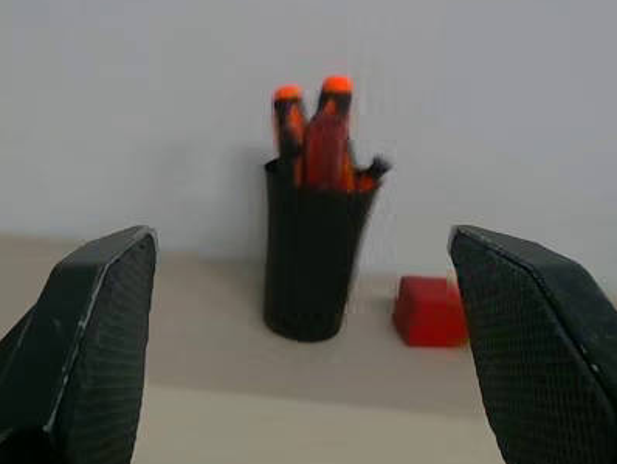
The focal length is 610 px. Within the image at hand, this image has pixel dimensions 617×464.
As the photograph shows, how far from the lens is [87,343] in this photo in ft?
0.215

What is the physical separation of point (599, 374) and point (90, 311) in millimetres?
54

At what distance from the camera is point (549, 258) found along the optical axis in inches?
3.27

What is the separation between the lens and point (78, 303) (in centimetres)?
6.9

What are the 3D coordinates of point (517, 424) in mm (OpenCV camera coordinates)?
(27, 25, 83)

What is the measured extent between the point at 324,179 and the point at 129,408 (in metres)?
0.334

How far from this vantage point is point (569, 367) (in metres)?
0.069

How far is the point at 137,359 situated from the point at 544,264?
5.7cm

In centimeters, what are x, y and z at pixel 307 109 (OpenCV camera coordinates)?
(-0.1, -10.2, 50.6)

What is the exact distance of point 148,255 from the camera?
0.098 m

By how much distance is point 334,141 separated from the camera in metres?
0.402

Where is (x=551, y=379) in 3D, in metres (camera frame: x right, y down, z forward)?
(0.027, 0.017, 0.073)

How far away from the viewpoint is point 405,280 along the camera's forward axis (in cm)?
47.7

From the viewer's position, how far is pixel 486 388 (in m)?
0.097

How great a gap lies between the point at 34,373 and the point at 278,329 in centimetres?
39.0

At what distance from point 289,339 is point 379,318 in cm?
8.3

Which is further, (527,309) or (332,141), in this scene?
(332,141)

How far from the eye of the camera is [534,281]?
7.8 cm

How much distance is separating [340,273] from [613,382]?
370 millimetres
